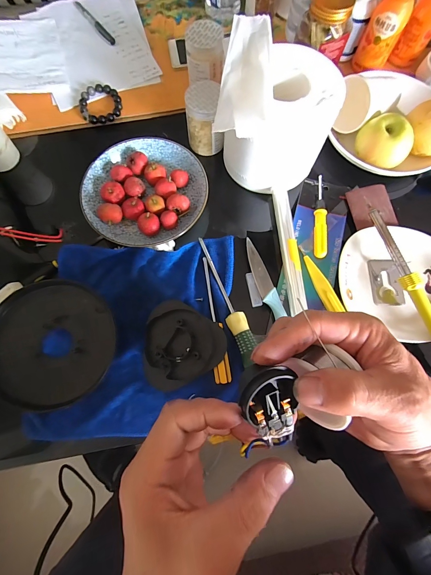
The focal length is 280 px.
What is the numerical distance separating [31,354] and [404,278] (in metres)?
0.487

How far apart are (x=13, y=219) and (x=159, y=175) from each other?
213 millimetres

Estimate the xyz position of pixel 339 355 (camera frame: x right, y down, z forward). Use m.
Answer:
(0.080, 0.044, 0.179)

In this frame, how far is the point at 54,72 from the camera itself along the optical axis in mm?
476

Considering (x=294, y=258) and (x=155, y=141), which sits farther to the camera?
(x=155, y=141)

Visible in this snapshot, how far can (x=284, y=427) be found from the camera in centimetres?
17.2

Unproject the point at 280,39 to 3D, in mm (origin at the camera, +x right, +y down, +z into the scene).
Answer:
(121, -461, 513)

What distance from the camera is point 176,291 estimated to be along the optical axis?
1.258 ft

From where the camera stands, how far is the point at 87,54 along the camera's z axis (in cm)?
49.5

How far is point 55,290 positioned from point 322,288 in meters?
0.361

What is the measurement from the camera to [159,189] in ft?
1.298

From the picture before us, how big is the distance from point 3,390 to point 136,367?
15.9 cm

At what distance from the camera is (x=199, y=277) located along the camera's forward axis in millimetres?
390

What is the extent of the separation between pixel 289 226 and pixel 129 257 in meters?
0.233

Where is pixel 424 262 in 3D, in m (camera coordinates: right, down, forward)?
(0.303, -0.036, 0.401)

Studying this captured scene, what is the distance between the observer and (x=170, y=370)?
348 mm

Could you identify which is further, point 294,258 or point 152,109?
point 152,109

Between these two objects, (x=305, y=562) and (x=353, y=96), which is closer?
(x=353, y=96)

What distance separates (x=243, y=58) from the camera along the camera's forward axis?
34.2 centimetres

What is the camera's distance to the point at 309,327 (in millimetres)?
173

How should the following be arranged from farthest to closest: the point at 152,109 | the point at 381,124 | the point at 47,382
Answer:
the point at 152,109 > the point at 381,124 > the point at 47,382

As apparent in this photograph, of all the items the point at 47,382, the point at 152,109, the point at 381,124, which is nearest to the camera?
the point at 47,382

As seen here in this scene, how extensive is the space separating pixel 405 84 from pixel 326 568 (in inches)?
31.84
